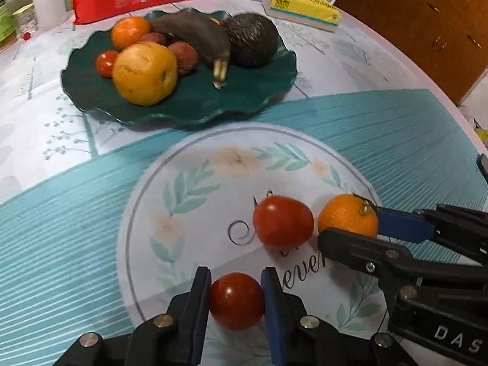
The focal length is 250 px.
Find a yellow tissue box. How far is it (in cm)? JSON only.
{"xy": [301, 7], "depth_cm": 30.9}
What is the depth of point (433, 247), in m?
0.17
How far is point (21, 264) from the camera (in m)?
0.12
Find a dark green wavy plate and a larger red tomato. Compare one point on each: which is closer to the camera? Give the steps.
Dark green wavy plate: at (252, 98), depth ~ 19.1 cm
Larger red tomato: at (283, 221), depth ~ 13.4 cm
Comparison: 13.4 < 19.1
Closer to the camera: larger red tomato
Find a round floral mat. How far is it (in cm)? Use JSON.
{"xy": [194, 189], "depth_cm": 16.3}
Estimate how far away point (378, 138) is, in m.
0.22
